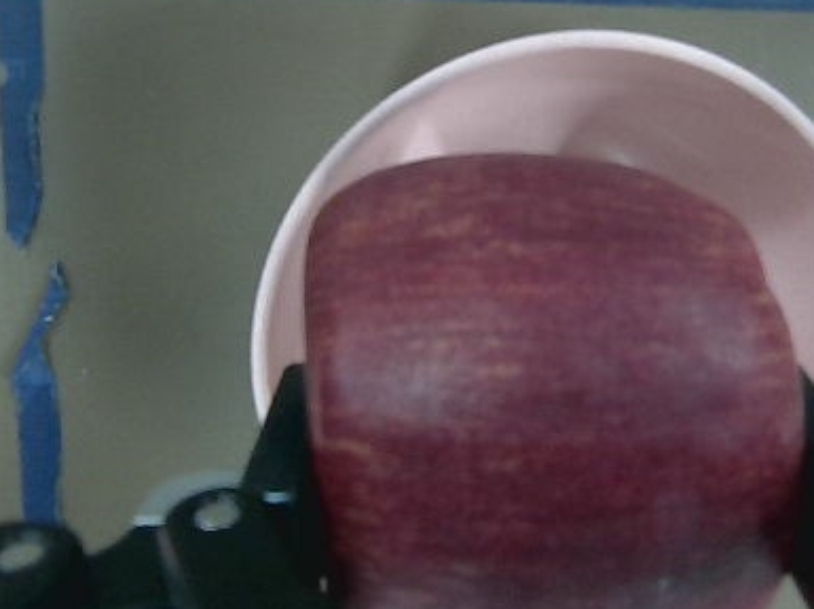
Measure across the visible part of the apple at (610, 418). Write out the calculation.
True size ≈ 6.3 cm
Opposite edges: (312, 426), (800, 414)
Size in pixels = √((800 - 312)² + (426 - 414)²) = 488 px
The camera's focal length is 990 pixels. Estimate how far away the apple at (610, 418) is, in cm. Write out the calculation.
Distance = focal length · true size / size in pixels = 990 · 6.3 / 488 = 12.8 cm
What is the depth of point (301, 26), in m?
0.220
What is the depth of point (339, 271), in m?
0.132
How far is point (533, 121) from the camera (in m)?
0.220
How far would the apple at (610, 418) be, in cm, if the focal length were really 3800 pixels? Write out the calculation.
Distance = focal length · true size / size in pixels = 3800 · 6.3 / 488 = 49.1 cm
